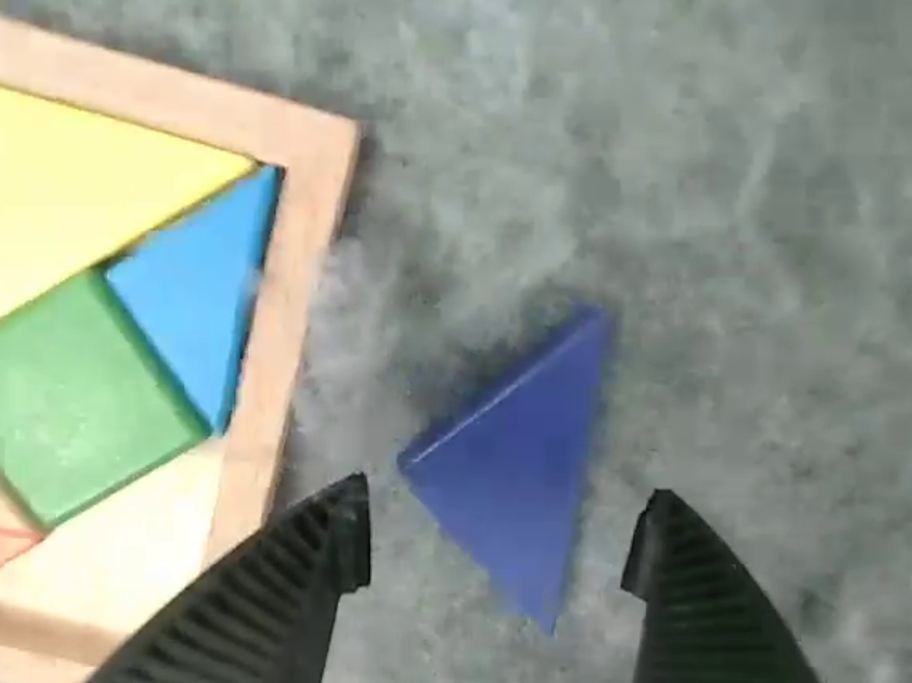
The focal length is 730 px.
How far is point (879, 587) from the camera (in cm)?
14.8
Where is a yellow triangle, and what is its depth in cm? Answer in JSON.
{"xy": [28, 188], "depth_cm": 11.9}
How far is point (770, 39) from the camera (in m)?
0.124
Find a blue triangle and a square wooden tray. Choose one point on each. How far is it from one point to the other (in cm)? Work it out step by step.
Blue triangle: pixel (185, 284), depth ≈ 12.5 cm
Square wooden tray: pixel (18, 632), depth ≈ 14.4 cm
Gap in the image plane ≈ 7.7 cm
Depth gap = 14.4 − 12.5 = 1.9 cm
Straight-line distance = √(gap in the image plane² + depth gap²) = √(7.7² + 1.9²) = 7.9 cm
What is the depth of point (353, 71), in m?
0.125
